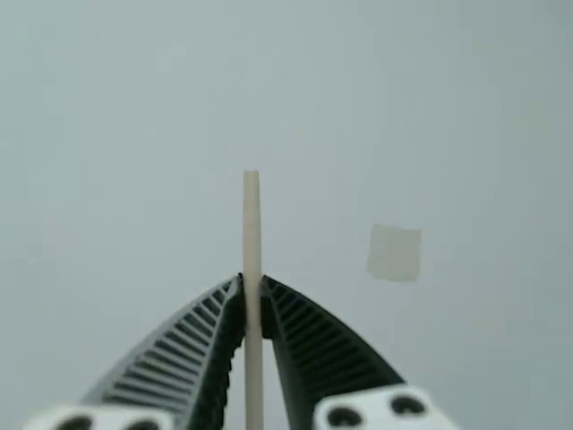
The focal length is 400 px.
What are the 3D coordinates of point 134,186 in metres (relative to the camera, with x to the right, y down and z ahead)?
(-0.138, -0.027, 0.371)

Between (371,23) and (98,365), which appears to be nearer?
(98,365)

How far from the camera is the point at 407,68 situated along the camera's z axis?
1.393ft

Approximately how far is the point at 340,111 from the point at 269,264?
0.170 m

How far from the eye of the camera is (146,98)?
1.254ft

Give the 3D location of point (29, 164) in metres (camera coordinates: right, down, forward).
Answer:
(-0.224, -0.046, 0.357)

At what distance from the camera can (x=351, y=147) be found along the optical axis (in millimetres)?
409

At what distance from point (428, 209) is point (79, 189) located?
1.099 ft

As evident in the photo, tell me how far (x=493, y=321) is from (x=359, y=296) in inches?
5.64

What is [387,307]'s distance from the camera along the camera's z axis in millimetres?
397

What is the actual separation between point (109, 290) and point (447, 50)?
41.2 cm

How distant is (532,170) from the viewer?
0.435 meters

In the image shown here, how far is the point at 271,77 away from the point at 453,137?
7.84 inches

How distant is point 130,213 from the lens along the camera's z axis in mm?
367

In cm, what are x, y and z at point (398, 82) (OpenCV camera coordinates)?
(11.8, -13.9, 42.2)

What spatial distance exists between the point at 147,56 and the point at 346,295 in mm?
297

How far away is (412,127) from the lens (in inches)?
16.54

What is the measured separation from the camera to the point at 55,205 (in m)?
0.356

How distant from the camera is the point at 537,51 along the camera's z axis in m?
0.445
